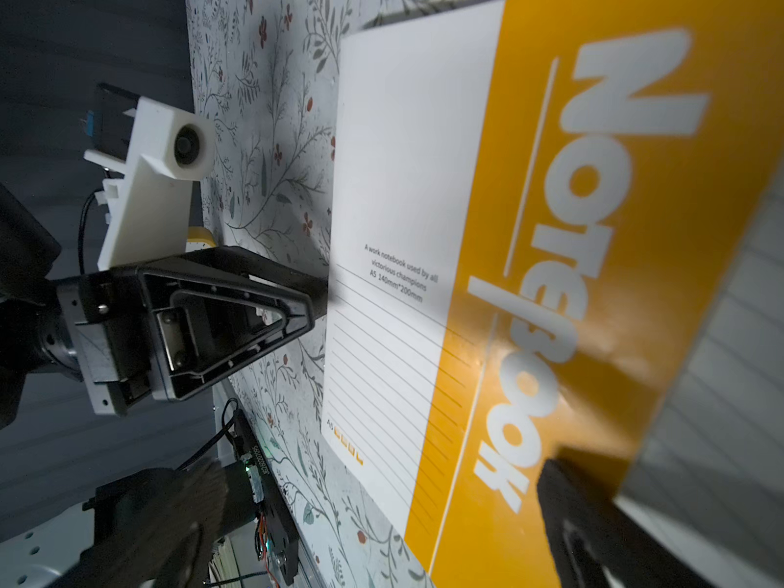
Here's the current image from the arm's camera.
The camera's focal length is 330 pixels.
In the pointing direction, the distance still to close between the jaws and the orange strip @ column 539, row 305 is two centimetres.
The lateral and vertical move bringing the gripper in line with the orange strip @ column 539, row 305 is four centimetres to the right and four centimetres up.
